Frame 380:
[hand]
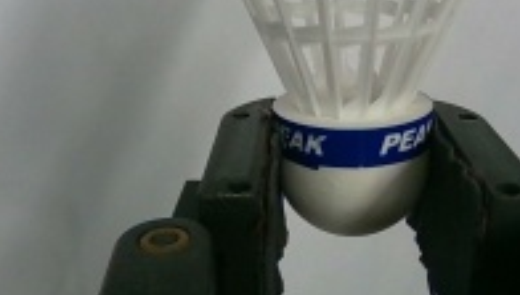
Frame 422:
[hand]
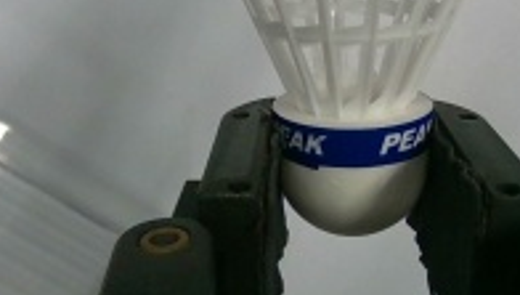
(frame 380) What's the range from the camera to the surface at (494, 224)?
2.9 in

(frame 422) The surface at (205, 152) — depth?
10.2 in

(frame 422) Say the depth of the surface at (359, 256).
10.3 in

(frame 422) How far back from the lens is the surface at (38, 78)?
10.1 in

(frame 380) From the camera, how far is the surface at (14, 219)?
9.1 in

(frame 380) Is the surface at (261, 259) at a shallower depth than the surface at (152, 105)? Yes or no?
Yes

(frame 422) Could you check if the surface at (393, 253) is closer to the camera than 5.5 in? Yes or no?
No

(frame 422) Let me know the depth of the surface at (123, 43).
10.2 in

